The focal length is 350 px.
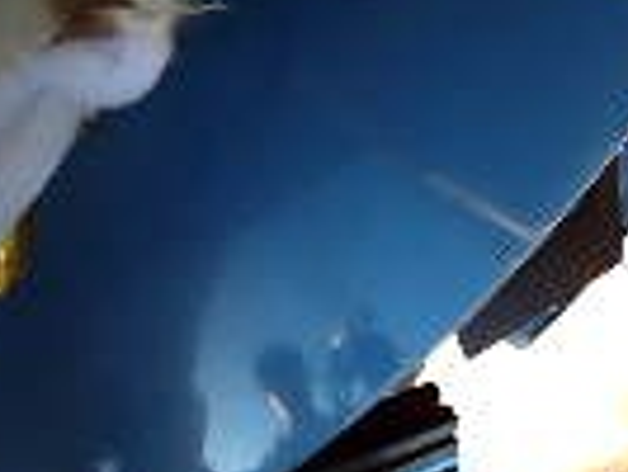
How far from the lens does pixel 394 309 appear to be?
0.422 feet

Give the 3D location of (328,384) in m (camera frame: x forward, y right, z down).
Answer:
(0.136, 0.003, 0.057)

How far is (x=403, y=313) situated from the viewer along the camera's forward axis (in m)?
0.130

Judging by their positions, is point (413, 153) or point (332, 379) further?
point (332, 379)

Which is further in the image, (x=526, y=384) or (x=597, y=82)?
(x=526, y=384)

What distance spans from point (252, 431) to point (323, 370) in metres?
0.041

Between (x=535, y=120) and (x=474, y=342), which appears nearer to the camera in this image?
(x=535, y=120)

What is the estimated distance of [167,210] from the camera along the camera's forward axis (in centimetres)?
11.0

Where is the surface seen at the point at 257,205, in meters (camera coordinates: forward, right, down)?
(0.112, -0.017, -0.009)

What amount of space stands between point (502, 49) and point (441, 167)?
0.149 ft

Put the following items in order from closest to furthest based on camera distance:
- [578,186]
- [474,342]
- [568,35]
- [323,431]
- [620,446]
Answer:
1. [568,35]
2. [578,186]
3. [323,431]
4. [474,342]
5. [620,446]

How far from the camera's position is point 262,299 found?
121 mm

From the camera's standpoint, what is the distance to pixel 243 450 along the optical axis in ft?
0.463

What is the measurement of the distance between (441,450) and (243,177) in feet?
0.742

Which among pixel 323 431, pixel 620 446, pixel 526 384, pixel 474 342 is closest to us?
pixel 323 431

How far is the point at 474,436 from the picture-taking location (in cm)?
143.8

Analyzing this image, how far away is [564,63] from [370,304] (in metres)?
0.115

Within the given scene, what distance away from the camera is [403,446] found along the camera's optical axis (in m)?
0.207

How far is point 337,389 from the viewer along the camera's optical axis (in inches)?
5.41

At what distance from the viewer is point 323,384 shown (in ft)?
0.444

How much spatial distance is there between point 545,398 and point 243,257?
193.3 cm

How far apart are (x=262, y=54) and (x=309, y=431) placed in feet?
0.451

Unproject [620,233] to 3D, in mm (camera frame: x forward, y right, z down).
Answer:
(430, 483, -27)
